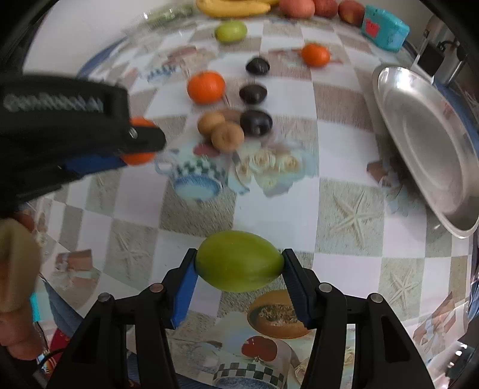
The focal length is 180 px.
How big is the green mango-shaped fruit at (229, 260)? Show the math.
Physical span ~ 5.2 cm
Edge pixels: (195, 256), (282, 268)
Span in pixels = sqrt((282 - 195)**2 + (268 - 256)**2) = 88 px
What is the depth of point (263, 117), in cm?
13.9
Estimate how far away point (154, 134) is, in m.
0.102
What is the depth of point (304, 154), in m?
0.148
